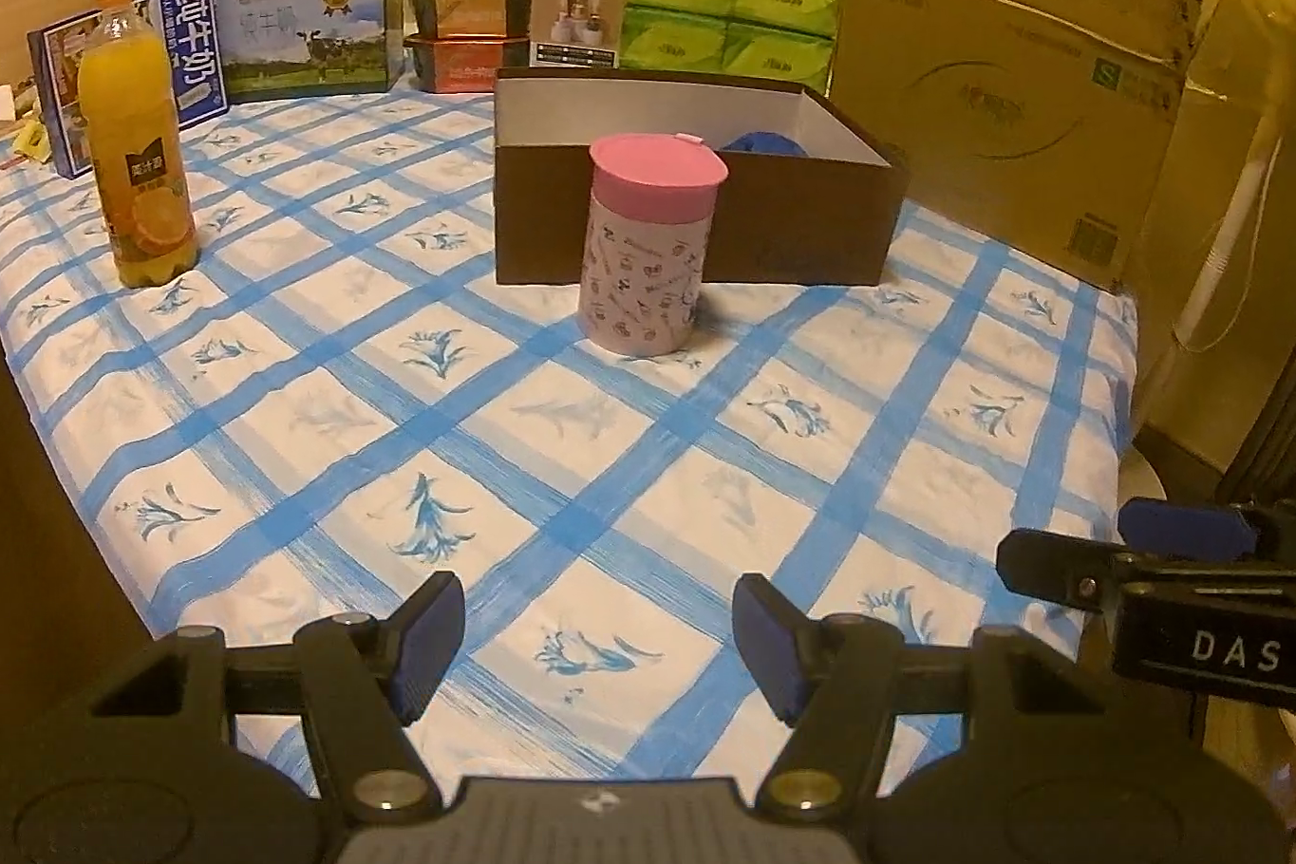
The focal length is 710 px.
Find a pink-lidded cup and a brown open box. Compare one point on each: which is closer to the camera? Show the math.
Pink-lidded cup: at (652, 246), depth: about 43.4 cm
Brown open box: at (795, 227), depth: about 53.2 cm
Comparison: 43.4 < 53.2
Closer to the camera: pink-lidded cup
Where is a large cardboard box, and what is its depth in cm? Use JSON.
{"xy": [1008, 89], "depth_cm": 58.5}
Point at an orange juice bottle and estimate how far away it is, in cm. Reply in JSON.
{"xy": [135, 146], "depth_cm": 45.1}
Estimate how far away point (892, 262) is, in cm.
61.6
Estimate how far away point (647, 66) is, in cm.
78.4
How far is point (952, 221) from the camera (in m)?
0.71
